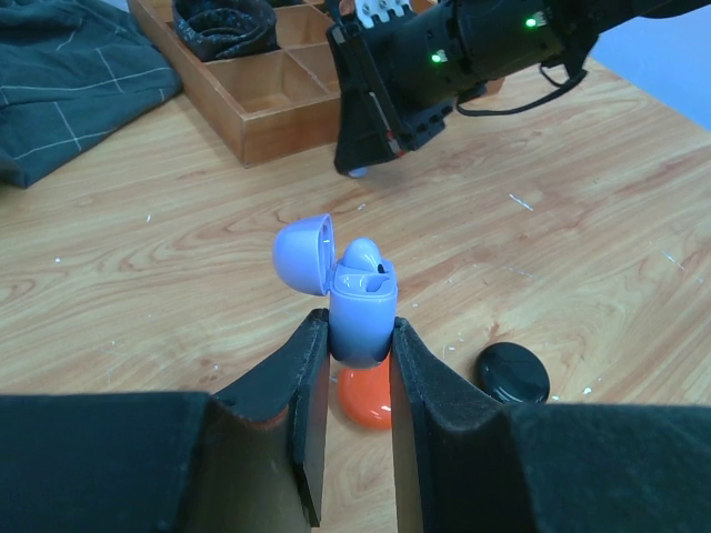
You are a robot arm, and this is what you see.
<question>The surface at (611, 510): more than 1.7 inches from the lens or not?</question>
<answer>No.</answer>
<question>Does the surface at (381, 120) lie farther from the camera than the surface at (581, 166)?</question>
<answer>No.</answer>
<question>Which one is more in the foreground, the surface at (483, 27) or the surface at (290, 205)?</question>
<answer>The surface at (483, 27).</answer>
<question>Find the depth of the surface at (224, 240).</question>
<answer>12.6 inches.</answer>
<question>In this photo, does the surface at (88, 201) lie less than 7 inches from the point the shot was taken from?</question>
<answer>No.</answer>
